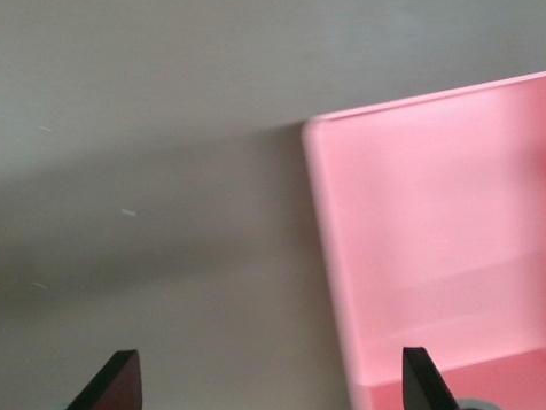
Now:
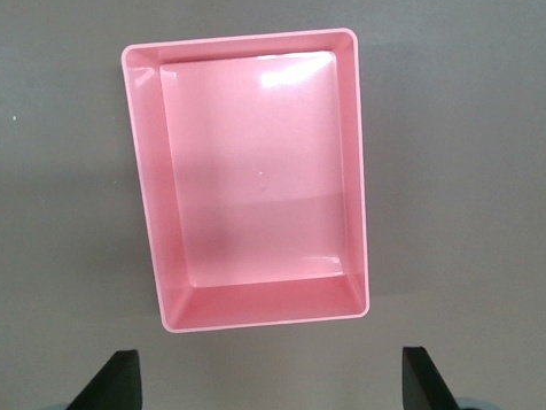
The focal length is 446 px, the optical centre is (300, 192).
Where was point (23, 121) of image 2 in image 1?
[143, 214]
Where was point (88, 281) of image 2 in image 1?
[236, 396]
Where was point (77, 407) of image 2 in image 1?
on the gripper
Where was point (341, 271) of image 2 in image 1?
[541, 344]
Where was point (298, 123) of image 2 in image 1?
[486, 176]
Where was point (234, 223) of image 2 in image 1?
[411, 304]
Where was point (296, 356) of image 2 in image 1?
out of view
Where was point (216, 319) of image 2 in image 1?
out of view
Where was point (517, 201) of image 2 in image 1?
out of view
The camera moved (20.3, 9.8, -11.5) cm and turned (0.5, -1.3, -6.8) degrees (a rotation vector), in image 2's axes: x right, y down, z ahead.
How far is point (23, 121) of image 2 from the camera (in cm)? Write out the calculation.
Same point in image 1: (143, 214)
Lens distortion: small
With the camera's turn undone = (143, 214) rotated by (-0.5, 1.3, 6.8) degrees = (153, 200)
Parallax in x = 153 - 23 = 130 px
Pixels from centre = 153 - 300 = -147 px
Depth = (focal length × move right - pixels from centre × move ahead) / parallax = (446 × 20.3 - (-147) × (-11.5)) / 130 = (9053.8 - 1690.5) / 130 = 7363.3 / 130 = 56.6 cm
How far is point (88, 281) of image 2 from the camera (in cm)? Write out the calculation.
Same point in image 1: (236, 396)
Lens distortion: small
With the camera's turn undone = (236, 396) rotated by (-0.5, 1.3, 6.8) degrees = (222, 392)
Parallax in x = 222 - 88 = 134 px
Pixels from centre = 222 - 300 = -78 px
Depth = (focal length × move right - pixels from centre × move ahead) / parallax = (446 × 20.3 - (-78) × (-11.5)) / 134 = (9053.8 - 897) / 134 = 8156.8 / 134 = 60.9 cm
